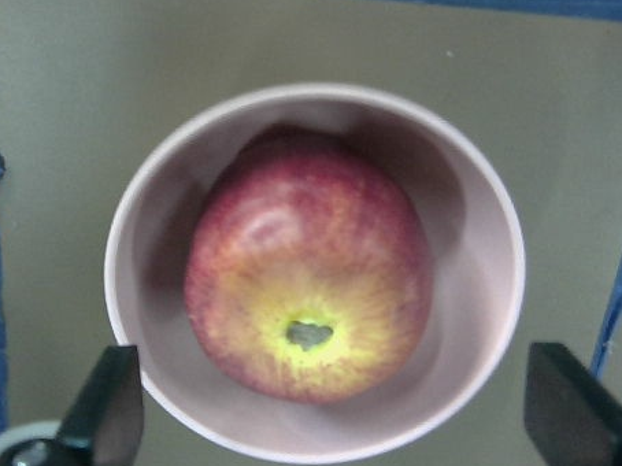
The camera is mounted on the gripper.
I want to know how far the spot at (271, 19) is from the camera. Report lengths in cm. Approximately 20.9 centimetres.
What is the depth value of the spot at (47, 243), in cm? Approximately 23.4 centimetres.
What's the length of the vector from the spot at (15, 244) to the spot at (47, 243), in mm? Approximately 12 millimetres.
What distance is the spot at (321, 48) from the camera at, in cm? Approximately 21.3 centimetres.
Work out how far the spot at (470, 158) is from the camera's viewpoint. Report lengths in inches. Approximately 8.0 inches.
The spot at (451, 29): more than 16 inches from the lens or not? No.
